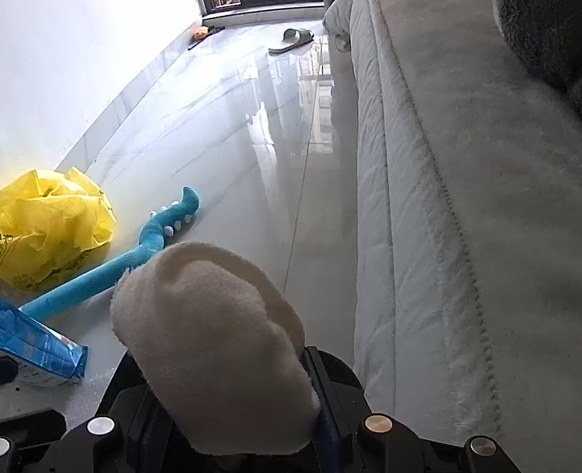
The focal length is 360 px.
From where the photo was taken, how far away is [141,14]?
1.227 metres

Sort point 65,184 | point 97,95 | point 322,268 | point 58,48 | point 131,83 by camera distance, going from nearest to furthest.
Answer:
point 322,268, point 65,184, point 58,48, point 97,95, point 131,83

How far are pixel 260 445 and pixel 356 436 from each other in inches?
1.17

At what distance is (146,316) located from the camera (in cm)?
7.6

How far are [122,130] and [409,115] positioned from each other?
1.162m

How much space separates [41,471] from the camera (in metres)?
0.050

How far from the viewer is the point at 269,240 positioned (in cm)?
73.6

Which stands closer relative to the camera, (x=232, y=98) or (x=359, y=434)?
(x=359, y=434)

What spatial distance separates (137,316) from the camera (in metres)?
0.078

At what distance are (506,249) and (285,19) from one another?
197.6cm

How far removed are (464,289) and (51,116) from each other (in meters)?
1.103

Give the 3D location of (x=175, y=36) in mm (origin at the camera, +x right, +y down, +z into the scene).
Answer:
(-527, -989, 1511)

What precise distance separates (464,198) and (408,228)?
0.143ft

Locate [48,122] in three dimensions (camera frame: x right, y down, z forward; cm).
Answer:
(-68.3, -34.7, 83.6)

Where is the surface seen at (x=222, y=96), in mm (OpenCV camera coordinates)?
(-228, -492, 1186)

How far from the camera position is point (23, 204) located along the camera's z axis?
65.1 centimetres

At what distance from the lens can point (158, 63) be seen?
1.389m

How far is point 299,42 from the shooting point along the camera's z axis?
141.9cm

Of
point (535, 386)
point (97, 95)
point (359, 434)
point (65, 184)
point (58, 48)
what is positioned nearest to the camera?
point (359, 434)

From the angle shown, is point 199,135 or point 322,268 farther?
point 199,135

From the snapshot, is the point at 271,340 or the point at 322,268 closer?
the point at 271,340

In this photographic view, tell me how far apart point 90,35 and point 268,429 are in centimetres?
132.4

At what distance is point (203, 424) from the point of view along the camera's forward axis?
0.082 meters
